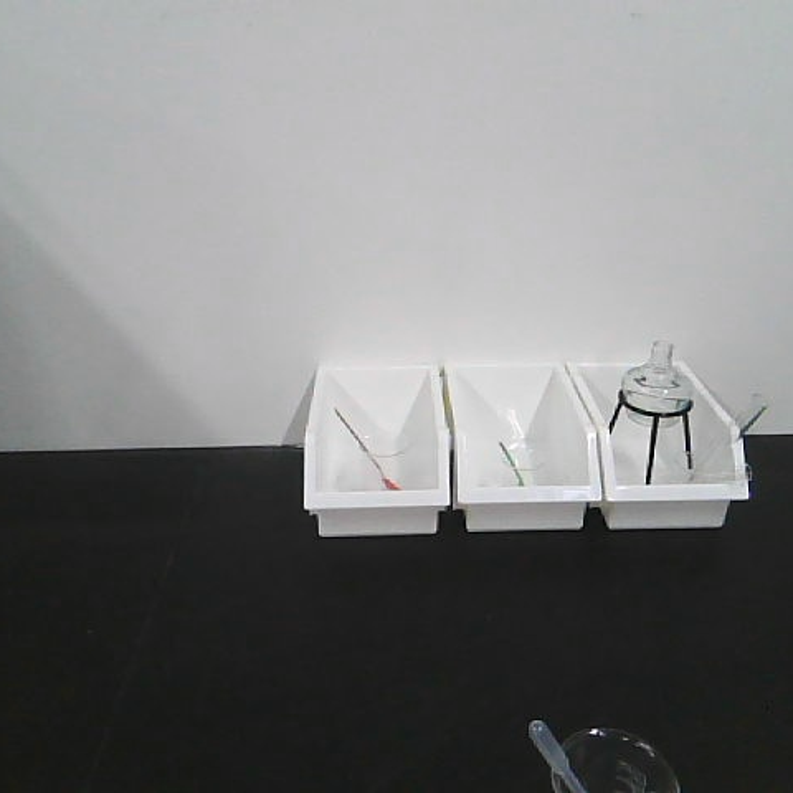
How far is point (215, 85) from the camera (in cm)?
89.8
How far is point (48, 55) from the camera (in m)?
0.87
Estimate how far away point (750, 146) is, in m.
0.96
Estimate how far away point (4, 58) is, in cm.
87.2
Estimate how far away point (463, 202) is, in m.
0.96
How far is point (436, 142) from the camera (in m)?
0.93
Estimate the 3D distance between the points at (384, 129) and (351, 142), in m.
0.04
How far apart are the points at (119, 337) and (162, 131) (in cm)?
25.9
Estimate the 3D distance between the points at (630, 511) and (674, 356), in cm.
26.4
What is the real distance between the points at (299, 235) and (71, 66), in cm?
29.8
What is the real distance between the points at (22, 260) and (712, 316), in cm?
85.2
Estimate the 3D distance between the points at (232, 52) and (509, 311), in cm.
43.5
